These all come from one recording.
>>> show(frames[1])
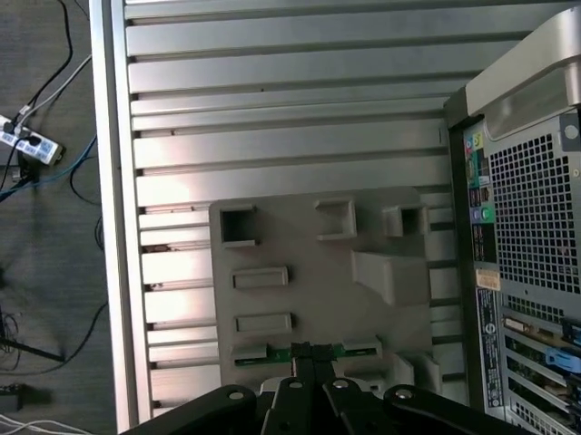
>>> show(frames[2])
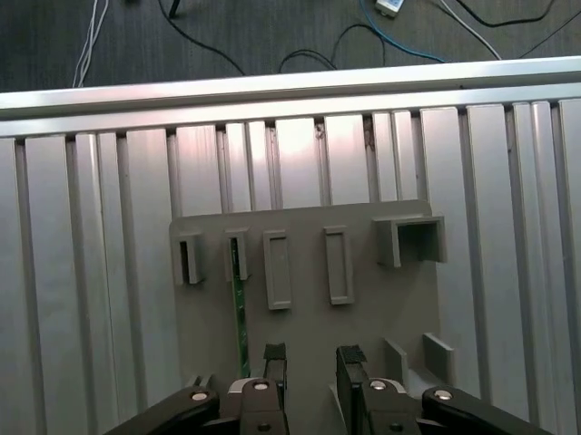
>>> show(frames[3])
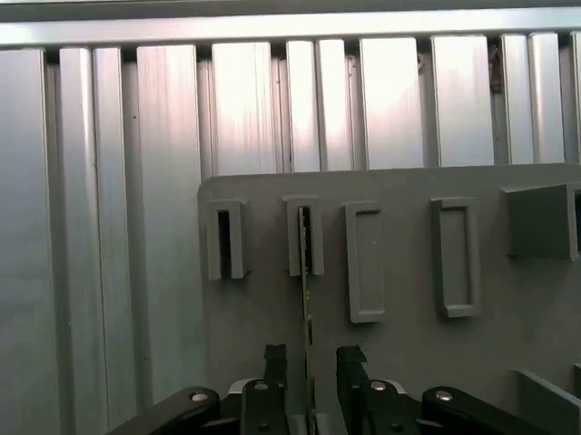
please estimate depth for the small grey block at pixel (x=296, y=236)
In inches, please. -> In this image, the depth of the small grey block at pixel (x=296, y=236) is roughly 6.5 inches.
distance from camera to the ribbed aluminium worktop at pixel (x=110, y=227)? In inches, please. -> The ribbed aluminium worktop at pixel (x=110, y=227) is at a depth of 7.4 inches.
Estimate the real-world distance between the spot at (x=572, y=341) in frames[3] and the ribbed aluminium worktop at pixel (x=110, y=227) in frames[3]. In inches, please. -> The distance separating the spot at (x=572, y=341) in frames[3] and the ribbed aluminium worktop at pixel (x=110, y=227) in frames[3] is roughly 9.9 inches.
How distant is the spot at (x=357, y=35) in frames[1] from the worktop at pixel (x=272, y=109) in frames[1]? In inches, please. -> The worktop at pixel (x=272, y=109) in frames[1] and the spot at (x=357, y=35) in frames[1] sit about 4.7 inches from each other.
